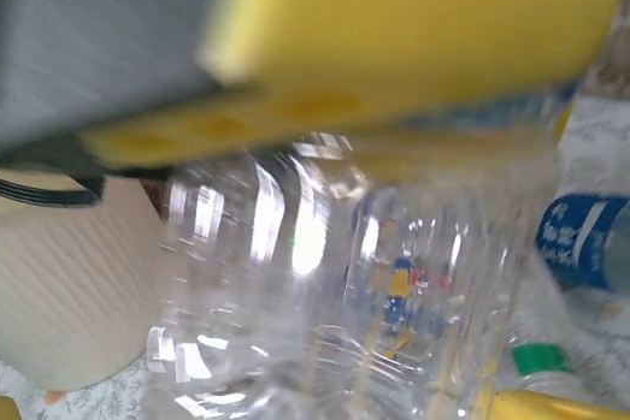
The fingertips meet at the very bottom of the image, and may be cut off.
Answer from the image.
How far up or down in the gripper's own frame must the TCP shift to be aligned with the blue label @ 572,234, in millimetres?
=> 57 down
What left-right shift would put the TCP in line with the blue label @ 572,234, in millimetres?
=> 215 to the right
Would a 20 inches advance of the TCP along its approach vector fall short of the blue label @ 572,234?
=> No.
